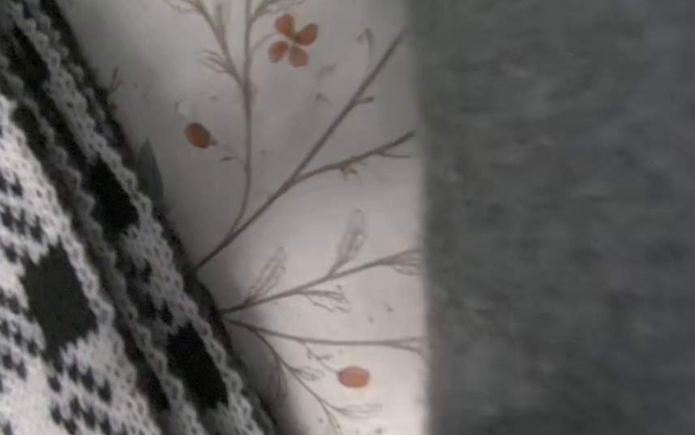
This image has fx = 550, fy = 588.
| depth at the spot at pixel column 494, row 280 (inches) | 4 |
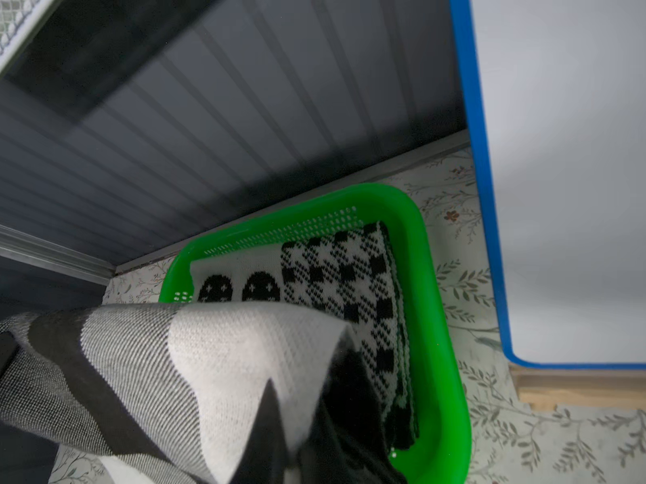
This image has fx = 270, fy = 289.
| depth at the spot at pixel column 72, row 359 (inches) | 7 |
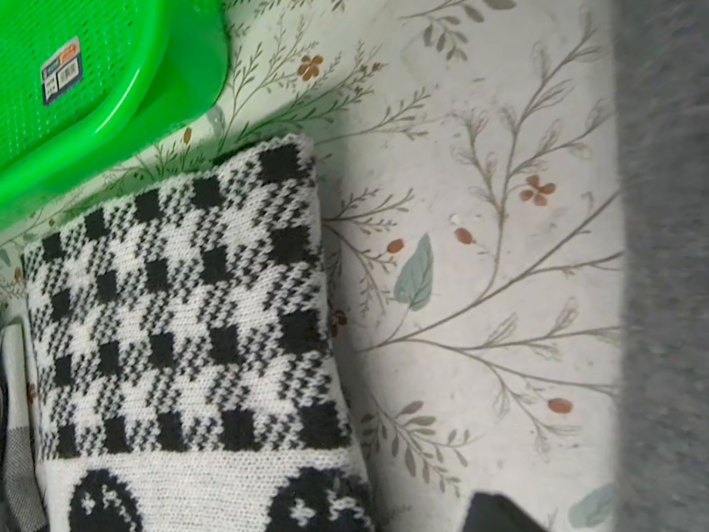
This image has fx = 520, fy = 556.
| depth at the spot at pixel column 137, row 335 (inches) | 11 |
